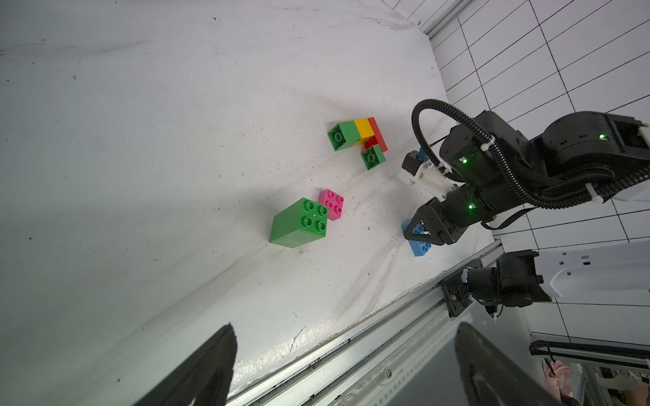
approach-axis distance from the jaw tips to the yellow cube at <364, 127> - 344 mm
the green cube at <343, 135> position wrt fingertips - 12 mm right, then 15 mm up, then 307 mm forward
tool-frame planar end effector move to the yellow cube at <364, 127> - 49 mm right, then 21 mm up
